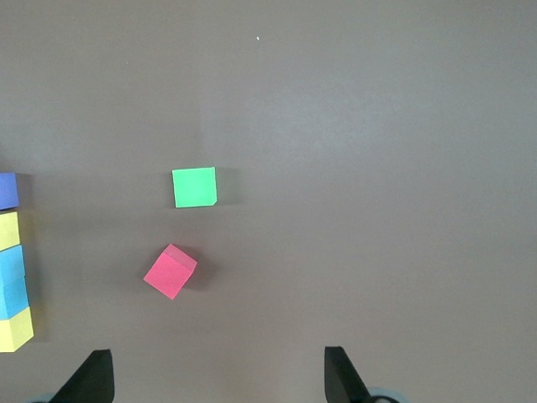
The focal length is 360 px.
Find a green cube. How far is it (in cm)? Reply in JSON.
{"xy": [194, 184], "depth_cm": 56.7}
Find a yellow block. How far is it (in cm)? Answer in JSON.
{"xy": [1, 335], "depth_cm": 61.1}
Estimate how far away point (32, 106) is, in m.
0.61
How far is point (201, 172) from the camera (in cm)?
56.3
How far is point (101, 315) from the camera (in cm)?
67.1
